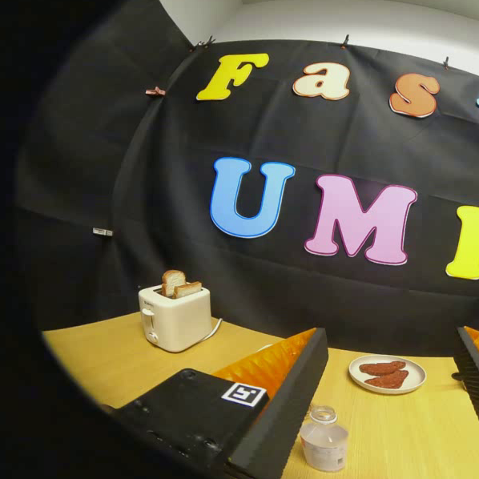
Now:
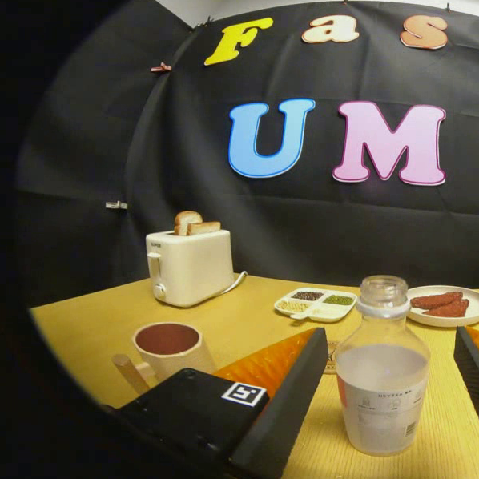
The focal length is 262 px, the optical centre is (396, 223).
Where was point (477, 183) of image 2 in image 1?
[437, 264]
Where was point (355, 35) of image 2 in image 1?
[345, 92]
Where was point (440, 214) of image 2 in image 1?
[398, 290]
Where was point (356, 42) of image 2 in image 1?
[345, 100]
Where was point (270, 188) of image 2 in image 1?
[246, 247]
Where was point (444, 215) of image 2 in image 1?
[401, 291]
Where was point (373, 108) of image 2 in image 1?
[349, 184]
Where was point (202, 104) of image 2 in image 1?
[189, 146]
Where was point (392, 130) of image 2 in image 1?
[363, 209]
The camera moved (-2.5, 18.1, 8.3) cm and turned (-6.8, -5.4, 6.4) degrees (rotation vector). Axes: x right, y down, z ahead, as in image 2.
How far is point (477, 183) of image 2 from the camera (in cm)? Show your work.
In image 1: (437, 264)
Lens distortion: too large to triangulate
Estimated depth ≈ 79.4 cm
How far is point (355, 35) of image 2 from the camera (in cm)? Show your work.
In image 1: (345, 92)
Lens distortion: too large to triangulate
Estimated depth ≈ 76.1 cm
